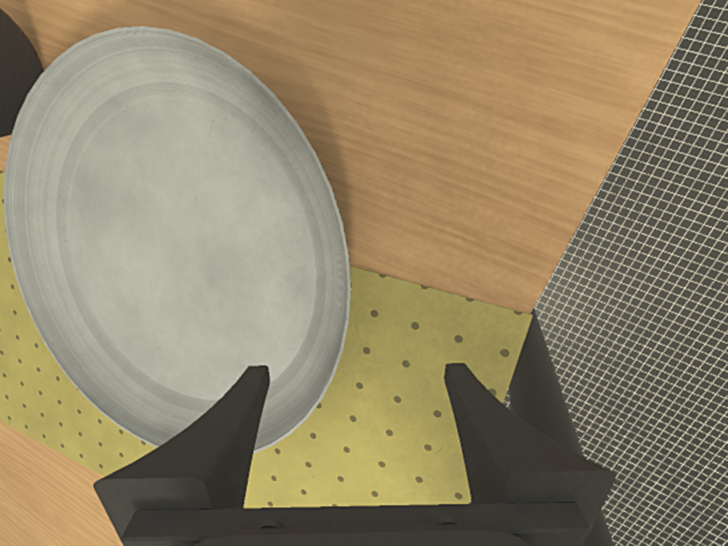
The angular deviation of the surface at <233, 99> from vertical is 61°.
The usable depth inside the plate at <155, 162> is 2.3 cm.
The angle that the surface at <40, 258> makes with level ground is 37°.
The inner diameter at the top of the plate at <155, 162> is 25.9 cm.
